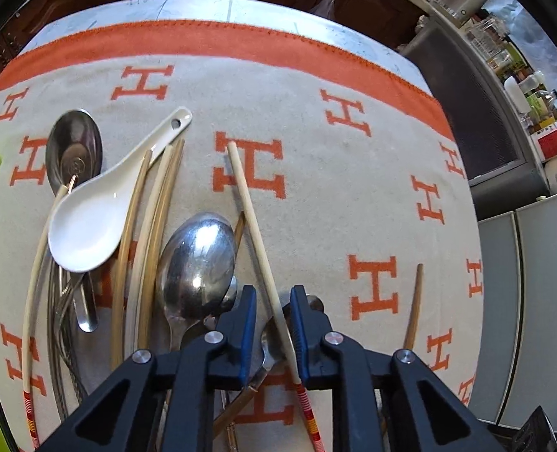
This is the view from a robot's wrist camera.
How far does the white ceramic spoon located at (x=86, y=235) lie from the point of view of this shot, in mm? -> 93 millimeters
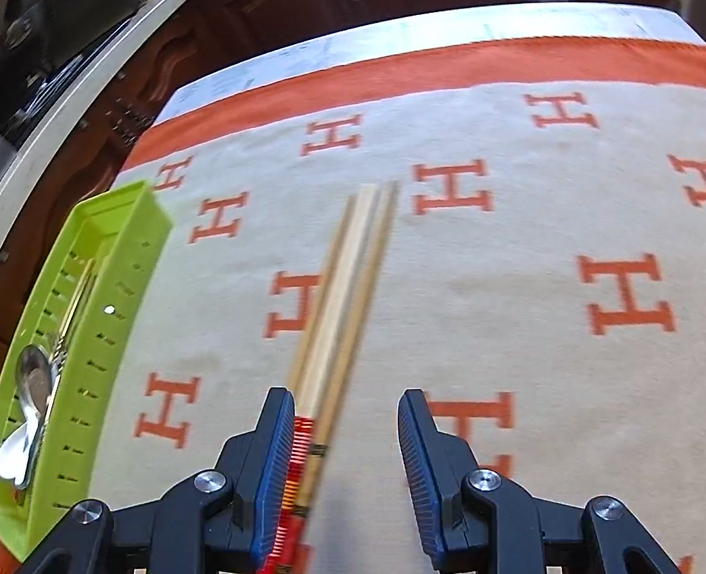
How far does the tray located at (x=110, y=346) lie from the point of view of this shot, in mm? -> 259 millimeters
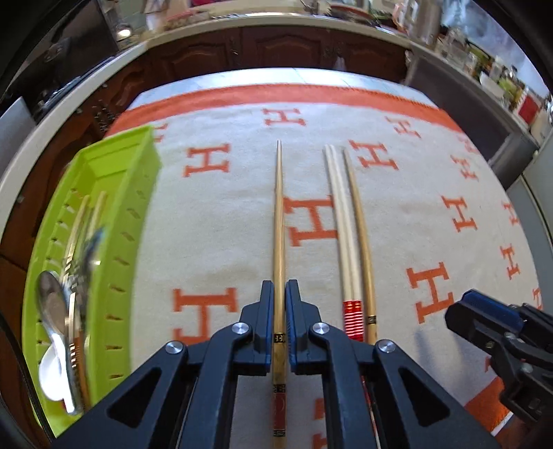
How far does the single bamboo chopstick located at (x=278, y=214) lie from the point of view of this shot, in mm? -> 162 millimeters
